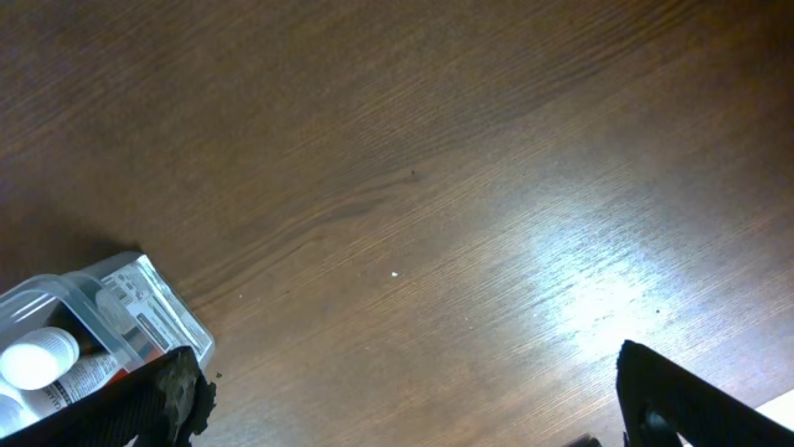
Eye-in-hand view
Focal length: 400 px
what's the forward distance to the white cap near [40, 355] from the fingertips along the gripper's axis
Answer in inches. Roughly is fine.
4in

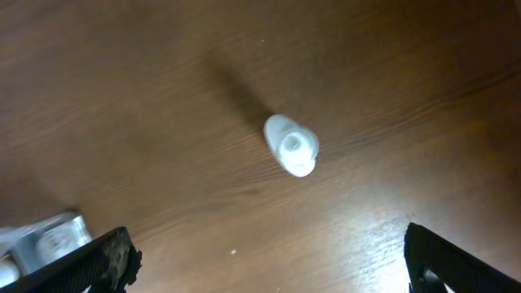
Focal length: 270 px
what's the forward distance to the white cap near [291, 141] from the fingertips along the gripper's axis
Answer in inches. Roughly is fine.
5in

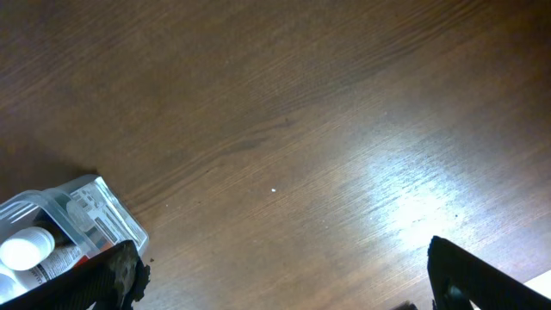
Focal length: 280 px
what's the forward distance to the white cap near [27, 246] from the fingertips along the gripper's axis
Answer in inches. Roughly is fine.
4in

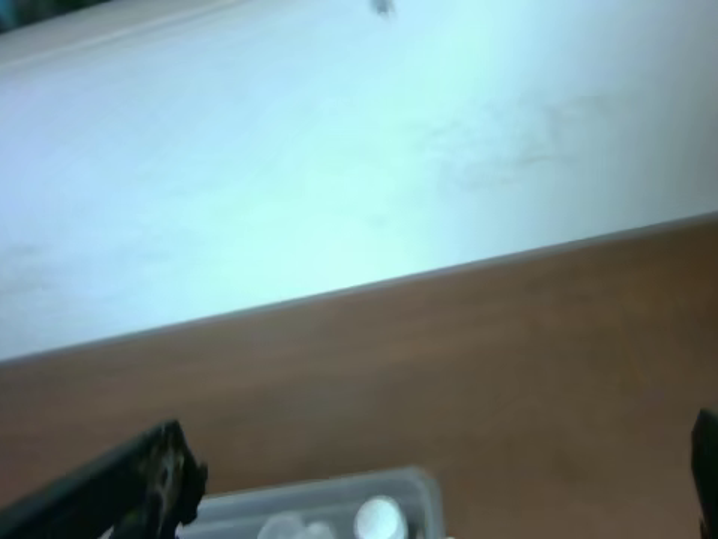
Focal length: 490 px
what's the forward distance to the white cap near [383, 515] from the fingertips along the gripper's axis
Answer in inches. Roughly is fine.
6in

